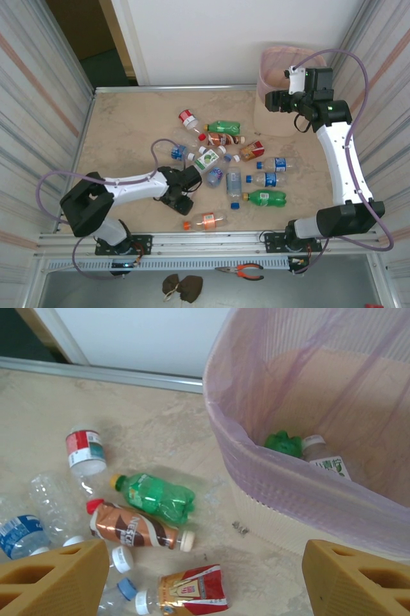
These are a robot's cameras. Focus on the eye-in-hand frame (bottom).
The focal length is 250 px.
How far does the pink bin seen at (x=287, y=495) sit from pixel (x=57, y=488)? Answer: Best guess: 427 millimeters.
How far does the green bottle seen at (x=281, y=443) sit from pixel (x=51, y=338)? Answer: Best guess: 690 millimeters.
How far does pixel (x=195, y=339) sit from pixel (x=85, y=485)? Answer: Best guess: 388 millimeters.
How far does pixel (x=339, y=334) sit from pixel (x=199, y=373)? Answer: Best guess: 409 millimeters.
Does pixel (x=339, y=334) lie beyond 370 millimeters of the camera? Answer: no
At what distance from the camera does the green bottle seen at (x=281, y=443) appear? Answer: 413 millimeters.
